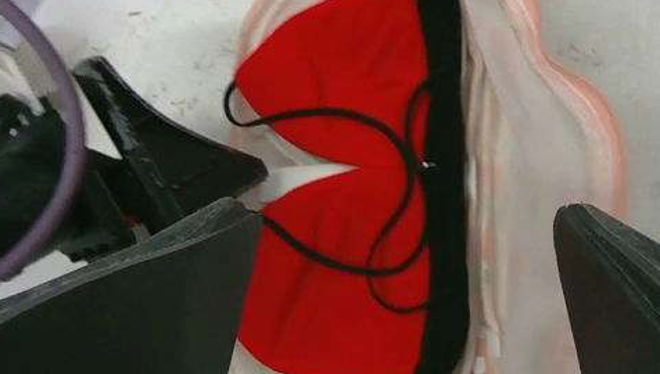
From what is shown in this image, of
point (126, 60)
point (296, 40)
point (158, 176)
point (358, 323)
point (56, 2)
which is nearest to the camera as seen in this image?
point (158, 176)

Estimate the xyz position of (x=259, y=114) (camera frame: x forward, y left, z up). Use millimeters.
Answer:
(399, 44, 48)

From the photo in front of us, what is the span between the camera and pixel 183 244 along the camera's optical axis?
0.385 ft

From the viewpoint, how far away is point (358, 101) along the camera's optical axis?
0.384 metres

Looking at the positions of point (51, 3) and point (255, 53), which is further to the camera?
point (51, 3)

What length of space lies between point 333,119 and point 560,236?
9.90 inches

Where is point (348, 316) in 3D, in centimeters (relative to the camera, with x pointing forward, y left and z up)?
(34.9, -1.2, -7.3)

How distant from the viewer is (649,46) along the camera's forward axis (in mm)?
339

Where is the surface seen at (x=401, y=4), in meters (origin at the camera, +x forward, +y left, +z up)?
(0.373, -0.046, 0.116)

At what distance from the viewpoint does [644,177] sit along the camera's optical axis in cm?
32.5

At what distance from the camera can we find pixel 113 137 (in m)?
0.320

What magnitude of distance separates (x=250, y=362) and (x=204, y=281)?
255 millimetres

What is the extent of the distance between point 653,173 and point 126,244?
28.8 cm

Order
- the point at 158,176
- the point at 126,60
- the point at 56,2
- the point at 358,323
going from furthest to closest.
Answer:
1. the point at 56,2
2. the point at 126,60
3. the point at 358,323
4. the point at 158,176

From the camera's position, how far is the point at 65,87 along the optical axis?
290 millimetres

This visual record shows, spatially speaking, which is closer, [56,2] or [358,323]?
[358,323]

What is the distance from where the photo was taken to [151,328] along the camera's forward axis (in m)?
0.099

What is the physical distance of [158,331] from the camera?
10.1cm

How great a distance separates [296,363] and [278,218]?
83 millimetres

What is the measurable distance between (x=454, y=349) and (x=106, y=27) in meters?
0.392

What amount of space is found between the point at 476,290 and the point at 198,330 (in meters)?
0.245

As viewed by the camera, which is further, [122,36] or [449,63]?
[122,36]

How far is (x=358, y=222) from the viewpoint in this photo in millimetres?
360
